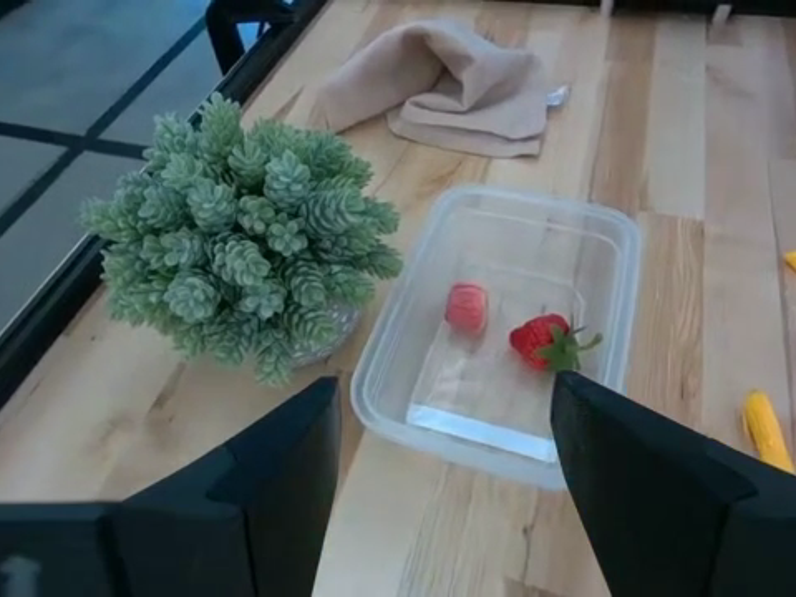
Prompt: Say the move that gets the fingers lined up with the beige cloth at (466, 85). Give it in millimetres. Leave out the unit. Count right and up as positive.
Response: (47, 74)

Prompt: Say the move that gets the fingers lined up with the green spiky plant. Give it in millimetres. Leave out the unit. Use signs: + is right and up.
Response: (-78, 6)

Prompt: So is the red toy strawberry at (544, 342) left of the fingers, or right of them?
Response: right

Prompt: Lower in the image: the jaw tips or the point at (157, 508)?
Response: the point at (157, 508)

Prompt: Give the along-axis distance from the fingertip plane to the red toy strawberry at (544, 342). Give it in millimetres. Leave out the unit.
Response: 175

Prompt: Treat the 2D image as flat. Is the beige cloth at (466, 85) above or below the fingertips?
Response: above

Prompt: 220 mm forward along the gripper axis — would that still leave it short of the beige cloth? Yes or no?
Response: yes

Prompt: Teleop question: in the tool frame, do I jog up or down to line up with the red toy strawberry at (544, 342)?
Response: down

